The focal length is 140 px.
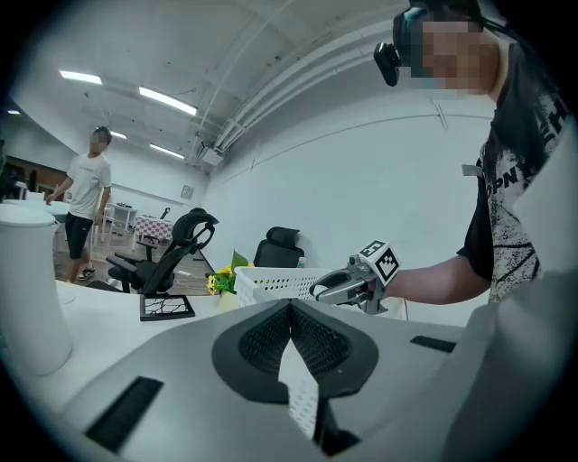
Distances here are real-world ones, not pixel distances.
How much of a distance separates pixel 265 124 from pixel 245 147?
0.763 m

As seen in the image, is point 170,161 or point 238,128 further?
point 170,161

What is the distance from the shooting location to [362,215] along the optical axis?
2.858ft

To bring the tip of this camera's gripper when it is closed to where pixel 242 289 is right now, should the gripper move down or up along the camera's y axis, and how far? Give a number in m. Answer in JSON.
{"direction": "down", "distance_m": 0.037}

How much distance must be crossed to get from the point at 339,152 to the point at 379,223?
0.737 metres

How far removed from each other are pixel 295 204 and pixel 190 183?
5659 millimetres

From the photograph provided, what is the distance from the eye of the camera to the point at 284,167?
1599 millimetres

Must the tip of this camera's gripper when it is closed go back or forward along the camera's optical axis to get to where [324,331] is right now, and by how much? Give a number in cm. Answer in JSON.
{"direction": "back", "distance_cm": 4.4}

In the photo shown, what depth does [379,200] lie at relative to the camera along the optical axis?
31.60 inches

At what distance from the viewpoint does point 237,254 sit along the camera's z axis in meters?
0.397

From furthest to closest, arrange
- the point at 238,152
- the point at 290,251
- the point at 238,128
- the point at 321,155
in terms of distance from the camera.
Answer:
the point at 238,152, the point at 238,128, the point at 321,155, the point at 290,251

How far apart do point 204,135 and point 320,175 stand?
4059 mm

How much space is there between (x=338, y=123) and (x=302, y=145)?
0.480m

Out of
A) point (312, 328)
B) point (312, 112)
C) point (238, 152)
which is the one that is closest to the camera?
point (312, 328)

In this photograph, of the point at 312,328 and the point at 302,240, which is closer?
the point at 312,328

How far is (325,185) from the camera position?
3.714 feet

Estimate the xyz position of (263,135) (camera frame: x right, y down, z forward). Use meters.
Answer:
(-0.499, -1.871, 2.294)

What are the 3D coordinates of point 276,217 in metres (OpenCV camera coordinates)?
(-0.137, -0.161, 1.498)

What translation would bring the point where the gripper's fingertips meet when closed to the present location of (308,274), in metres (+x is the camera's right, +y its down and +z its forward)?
(0.050, 0.075, 0.289)

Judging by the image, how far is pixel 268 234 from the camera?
1.284 m

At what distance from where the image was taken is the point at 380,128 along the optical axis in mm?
833

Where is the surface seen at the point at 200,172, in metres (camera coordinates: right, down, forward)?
(-3.788, -2.544, 4.945)

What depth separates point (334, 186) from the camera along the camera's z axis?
1.068m

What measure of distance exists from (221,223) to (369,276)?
3.014 meters

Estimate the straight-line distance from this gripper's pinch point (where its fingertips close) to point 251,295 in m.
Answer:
0.097

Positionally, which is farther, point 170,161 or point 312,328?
point 170,161

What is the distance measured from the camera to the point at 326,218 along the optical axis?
3.502 feet
